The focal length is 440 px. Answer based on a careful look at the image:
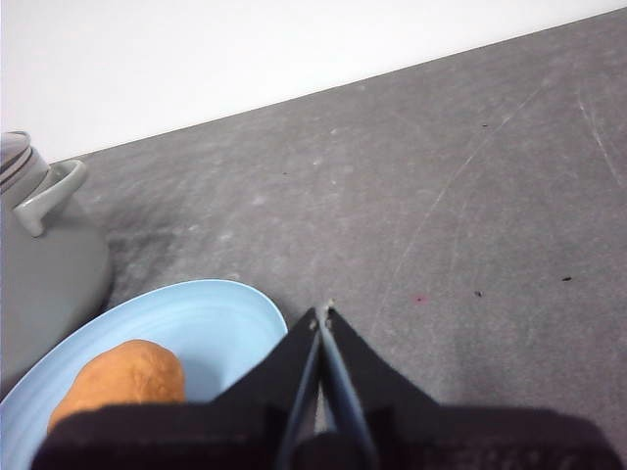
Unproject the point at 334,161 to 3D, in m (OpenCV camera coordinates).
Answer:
(0.015, -0.082, 0.498)

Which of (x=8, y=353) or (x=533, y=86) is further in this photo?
(x=533, y=86)

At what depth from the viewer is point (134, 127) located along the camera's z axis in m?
0.80

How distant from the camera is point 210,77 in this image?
73.3 centimetres

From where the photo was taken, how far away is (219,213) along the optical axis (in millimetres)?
476

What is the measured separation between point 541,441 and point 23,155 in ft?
1.25

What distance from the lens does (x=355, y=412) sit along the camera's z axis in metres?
0.08

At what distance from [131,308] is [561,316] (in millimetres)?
294

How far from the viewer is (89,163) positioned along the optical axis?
77.4 centimetres

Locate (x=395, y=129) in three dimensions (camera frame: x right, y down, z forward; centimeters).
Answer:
(8.7, -12.2, 52.0)

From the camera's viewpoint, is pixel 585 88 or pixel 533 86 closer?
pixel 585 88

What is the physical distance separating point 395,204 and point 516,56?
1.148ft

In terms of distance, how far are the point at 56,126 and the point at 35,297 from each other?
2.045 ft

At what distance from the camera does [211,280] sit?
33.1 cm

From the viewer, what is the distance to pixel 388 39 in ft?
2.22

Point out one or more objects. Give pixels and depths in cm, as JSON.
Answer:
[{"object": "plate", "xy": [211, 322], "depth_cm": 32.5}, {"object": "potato", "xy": [123, 380], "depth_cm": 22.7}]

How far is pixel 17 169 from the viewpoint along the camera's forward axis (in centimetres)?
31.5

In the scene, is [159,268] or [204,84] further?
[204,84]
